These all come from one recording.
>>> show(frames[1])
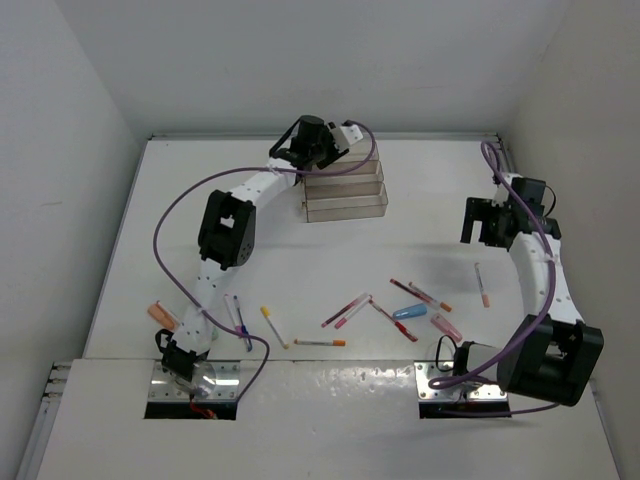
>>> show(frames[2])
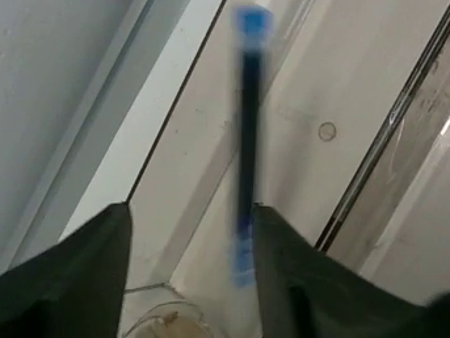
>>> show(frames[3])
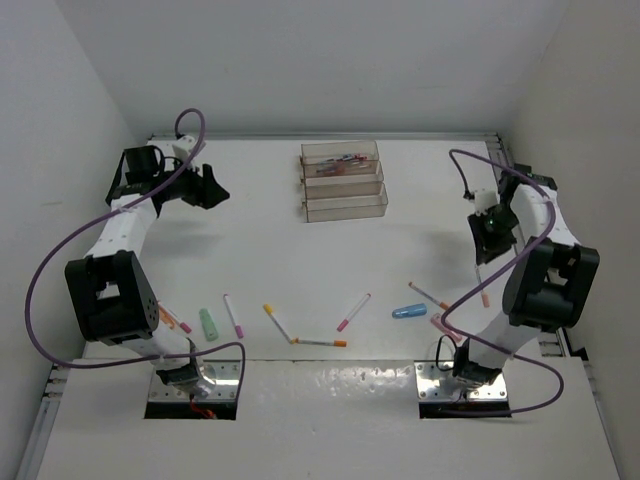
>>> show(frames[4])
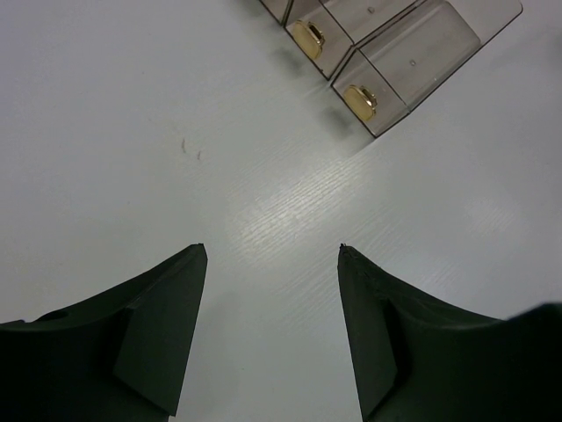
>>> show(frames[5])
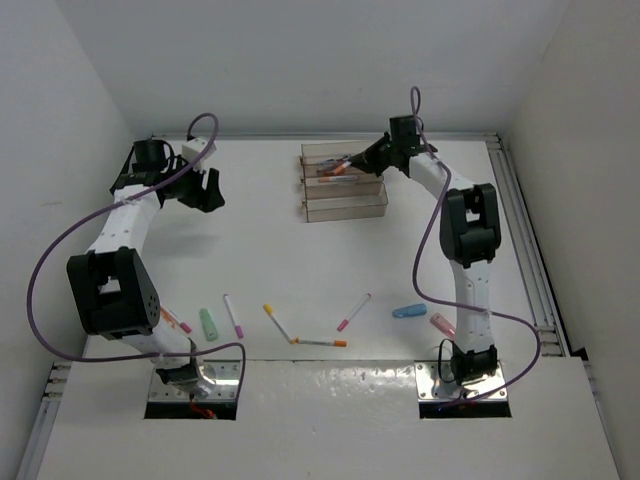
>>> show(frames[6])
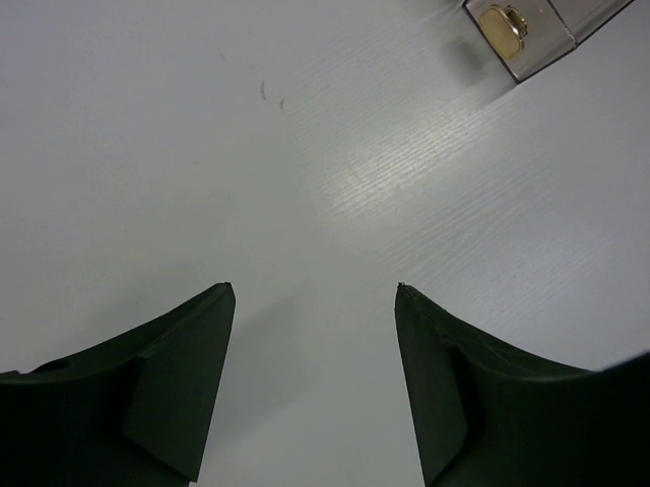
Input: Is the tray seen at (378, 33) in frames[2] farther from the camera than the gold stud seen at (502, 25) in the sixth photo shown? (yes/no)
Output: no
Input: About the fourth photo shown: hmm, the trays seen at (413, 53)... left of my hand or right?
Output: right
